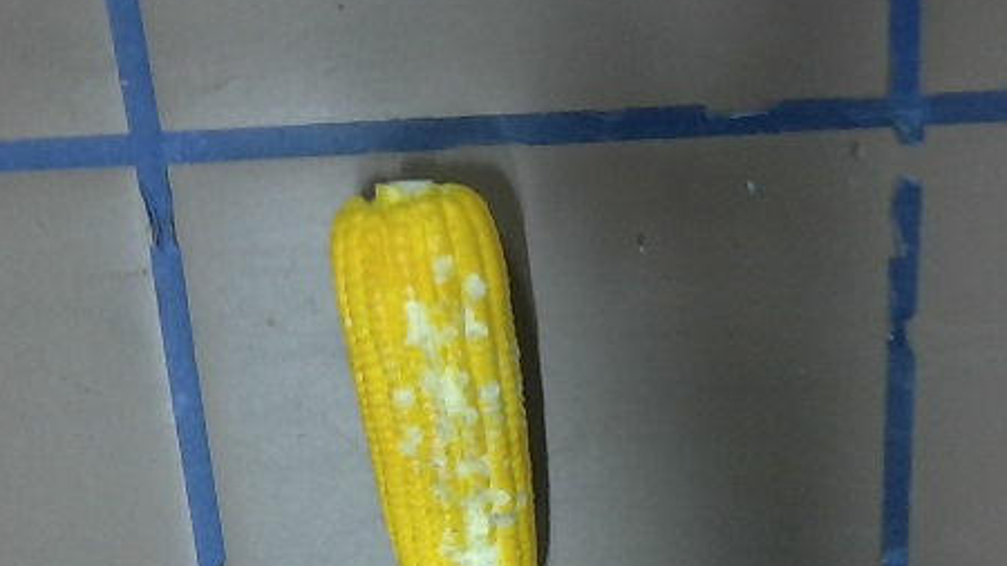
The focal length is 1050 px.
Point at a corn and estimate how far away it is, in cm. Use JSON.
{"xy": [419, 260], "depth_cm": 28.8}
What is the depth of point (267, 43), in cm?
31.3
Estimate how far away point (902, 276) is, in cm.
33.9
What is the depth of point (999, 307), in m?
0.343
